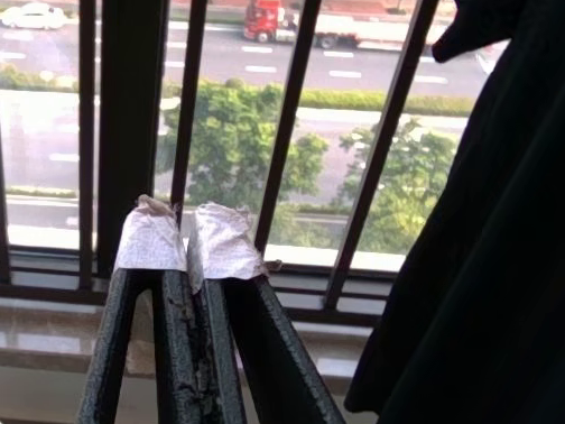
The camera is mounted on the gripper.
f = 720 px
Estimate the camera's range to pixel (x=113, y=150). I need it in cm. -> Depth: 99 centimetres.
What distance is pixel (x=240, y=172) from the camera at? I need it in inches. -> 40 inches.
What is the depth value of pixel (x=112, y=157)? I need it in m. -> Pixel (x=112, y=157) sits about 1.00 metres away.
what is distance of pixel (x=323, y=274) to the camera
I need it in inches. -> It's 46 inches away.
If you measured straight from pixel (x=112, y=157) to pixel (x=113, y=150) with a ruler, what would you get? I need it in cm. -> Around 1 centimetre, point to point.
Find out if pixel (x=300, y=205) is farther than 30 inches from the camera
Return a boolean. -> True
